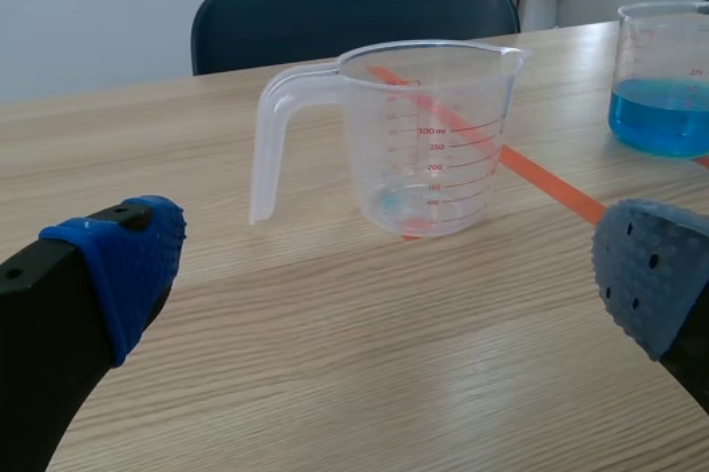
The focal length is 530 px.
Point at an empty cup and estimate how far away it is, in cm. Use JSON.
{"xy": [422, 138], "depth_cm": 24.2}
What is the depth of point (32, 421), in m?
0.07
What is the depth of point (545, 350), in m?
0.21
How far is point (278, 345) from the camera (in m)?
0.22
